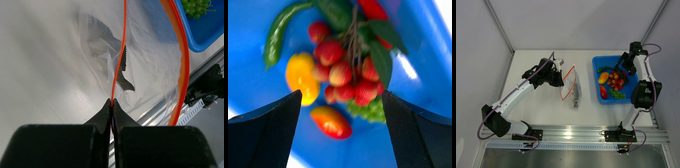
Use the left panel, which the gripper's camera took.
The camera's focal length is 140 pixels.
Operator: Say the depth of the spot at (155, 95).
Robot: 444 millimetres
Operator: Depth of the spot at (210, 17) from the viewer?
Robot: 382 millimetres
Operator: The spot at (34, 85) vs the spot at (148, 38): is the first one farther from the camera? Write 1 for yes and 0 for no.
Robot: 0
